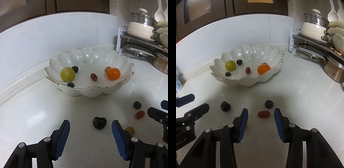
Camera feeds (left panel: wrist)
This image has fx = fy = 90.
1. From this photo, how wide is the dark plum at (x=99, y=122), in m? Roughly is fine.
About 0.03 m
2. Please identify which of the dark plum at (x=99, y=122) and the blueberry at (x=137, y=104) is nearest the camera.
The dark plum
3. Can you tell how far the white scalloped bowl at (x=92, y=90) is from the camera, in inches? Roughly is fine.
About 8 in
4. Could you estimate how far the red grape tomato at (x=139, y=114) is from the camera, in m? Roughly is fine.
About 0.20 m
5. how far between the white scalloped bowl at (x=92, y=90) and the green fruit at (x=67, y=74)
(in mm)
About 128 mm
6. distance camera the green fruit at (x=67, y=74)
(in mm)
About 278 mm
